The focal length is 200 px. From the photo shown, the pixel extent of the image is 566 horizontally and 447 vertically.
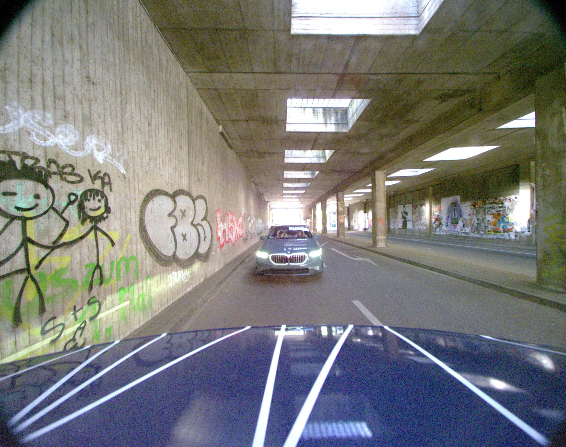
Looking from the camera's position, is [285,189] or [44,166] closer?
[44,166]

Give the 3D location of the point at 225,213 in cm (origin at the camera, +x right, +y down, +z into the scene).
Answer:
(-222, -47, 745)

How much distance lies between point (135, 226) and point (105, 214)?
0.50 m

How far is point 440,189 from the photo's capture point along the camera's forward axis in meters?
16.6

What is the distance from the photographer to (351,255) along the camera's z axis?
9661mm

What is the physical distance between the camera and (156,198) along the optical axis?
3391mm

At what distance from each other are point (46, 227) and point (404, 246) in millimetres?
14303

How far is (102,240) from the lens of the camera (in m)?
2.37

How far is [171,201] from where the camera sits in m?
3.87

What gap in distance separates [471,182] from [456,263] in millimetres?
10896

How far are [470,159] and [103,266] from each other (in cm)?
1546

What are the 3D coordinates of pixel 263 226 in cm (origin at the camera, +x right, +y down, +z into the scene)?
(-234, 5, 2264)

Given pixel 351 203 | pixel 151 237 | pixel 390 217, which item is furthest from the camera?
pixel 351 203

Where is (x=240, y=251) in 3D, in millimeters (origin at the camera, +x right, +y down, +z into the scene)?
(-2189, 1267, 9973)

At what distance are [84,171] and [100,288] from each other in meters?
1.33

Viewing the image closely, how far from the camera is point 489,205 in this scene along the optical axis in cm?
1276

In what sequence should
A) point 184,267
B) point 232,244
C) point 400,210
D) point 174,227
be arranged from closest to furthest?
point 174,227, point 184,267, point 232,244, point 400,210

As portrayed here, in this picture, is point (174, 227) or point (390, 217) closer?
point (174, 227)

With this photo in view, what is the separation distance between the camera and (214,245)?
6.24 metres

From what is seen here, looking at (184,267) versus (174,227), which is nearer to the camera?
(174,227)

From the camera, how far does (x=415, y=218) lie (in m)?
20.0

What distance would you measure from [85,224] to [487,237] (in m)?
18.9

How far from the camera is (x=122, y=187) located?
2685mm
